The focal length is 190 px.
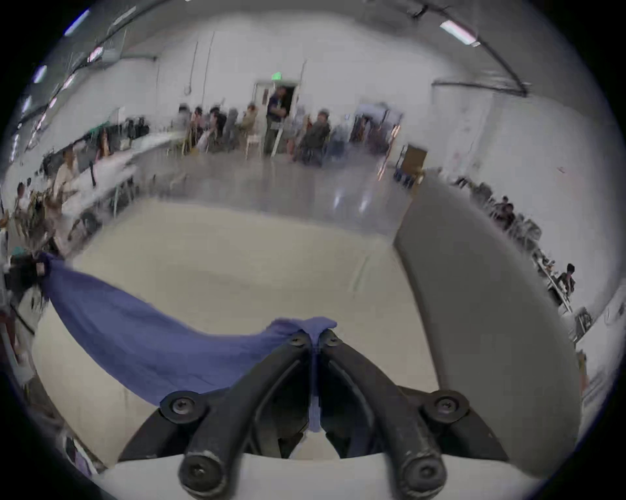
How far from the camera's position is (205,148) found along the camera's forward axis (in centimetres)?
358.6

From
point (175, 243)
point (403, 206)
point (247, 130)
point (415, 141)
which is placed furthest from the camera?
point (415, 141)

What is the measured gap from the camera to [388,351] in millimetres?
598

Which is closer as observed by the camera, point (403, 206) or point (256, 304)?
point (256, 304)

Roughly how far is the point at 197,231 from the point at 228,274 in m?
0.373

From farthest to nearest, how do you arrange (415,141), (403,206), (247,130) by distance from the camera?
(415,141) → (247,130) → (403,206)

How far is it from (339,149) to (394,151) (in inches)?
97.48

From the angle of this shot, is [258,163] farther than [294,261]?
Yes

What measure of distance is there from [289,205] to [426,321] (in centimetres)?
208.1

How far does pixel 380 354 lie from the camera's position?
0.586 metres

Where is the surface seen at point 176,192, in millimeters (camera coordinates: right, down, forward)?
(-1936, -814, 2089)

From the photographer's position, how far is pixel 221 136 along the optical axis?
343.9 cm

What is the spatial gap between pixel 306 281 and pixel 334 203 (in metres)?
2.105

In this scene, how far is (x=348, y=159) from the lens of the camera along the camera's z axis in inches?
203.03

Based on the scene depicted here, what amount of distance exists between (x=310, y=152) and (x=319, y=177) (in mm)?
915

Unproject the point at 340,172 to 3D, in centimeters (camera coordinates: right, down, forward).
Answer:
(63.8, -179.4, 399.9)

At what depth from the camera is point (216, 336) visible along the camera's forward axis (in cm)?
52.7

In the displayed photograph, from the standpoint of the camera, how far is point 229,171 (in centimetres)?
292.8

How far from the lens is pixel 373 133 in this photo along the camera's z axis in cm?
549.7

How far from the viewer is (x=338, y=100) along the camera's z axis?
15.621 ft

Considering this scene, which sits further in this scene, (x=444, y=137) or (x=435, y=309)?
(x=444, y=137)

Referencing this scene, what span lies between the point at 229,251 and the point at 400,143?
714.4 centimetres

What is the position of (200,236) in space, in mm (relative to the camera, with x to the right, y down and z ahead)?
(-597, -72, 864)
